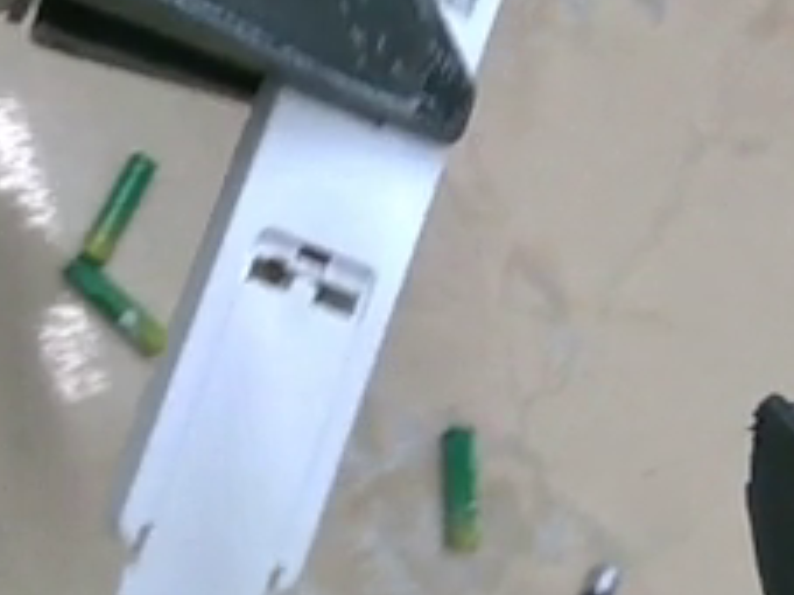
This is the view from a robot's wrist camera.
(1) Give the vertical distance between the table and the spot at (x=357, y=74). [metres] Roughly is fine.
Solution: 0.25
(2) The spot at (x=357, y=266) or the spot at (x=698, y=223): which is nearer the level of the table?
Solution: spot at (x=698, y=223)
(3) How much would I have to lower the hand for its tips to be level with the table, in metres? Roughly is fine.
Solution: 0.32
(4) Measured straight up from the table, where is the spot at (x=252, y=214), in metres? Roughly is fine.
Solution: 0.24
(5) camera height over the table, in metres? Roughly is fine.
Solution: 0.46
